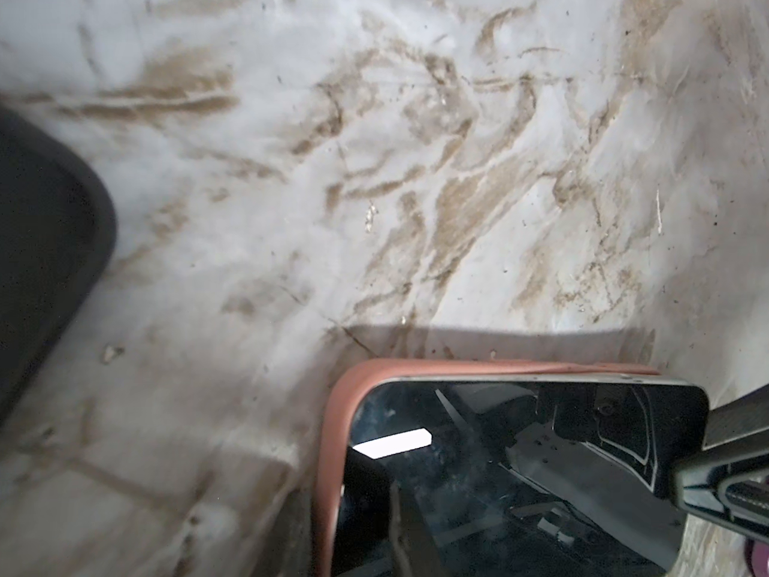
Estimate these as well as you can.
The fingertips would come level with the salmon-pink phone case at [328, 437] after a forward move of 9 mm.
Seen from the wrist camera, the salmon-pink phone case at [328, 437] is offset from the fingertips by 5 mm left.
